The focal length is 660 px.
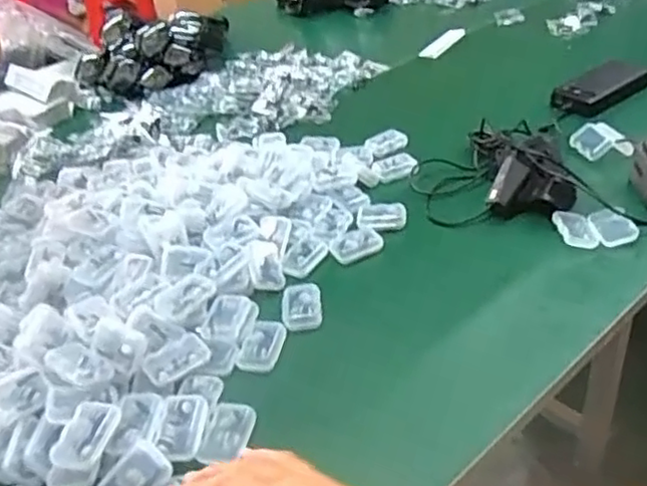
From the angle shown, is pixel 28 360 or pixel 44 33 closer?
pixel 28 360

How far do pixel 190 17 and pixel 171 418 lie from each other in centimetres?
90.6

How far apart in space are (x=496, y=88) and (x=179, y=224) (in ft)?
2.415

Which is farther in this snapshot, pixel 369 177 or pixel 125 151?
pixel 125 151

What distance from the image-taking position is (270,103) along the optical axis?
1.005m

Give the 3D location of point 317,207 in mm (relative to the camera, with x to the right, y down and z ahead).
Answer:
(-7, -42, 777)

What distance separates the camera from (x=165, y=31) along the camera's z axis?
1125 mm

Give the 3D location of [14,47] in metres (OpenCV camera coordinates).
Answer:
(-1.158, -0.731, 2.458)

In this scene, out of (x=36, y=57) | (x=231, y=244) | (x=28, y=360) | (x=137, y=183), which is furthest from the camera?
(x=36, y=57)

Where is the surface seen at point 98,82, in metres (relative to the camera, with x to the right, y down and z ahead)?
(-0.392, -0.279, 1.145)

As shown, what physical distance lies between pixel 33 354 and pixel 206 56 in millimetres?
781

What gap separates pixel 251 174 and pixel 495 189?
0.292 metres

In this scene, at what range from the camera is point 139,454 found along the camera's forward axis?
19.17 inches

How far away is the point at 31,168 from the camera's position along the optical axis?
913 mm

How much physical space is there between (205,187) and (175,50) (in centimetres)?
49.8

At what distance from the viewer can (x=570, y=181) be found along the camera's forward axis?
703mm

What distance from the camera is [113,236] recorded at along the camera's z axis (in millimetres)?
690

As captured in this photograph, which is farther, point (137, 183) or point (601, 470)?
point (601, 470)

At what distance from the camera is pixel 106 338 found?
56.8 centimetres

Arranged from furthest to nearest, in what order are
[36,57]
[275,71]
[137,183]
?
[36,57]
[275,71]
[137,183]

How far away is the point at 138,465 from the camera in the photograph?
485 millimetres

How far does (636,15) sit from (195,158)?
1.129 m

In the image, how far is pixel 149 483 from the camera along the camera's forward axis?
1.569ft
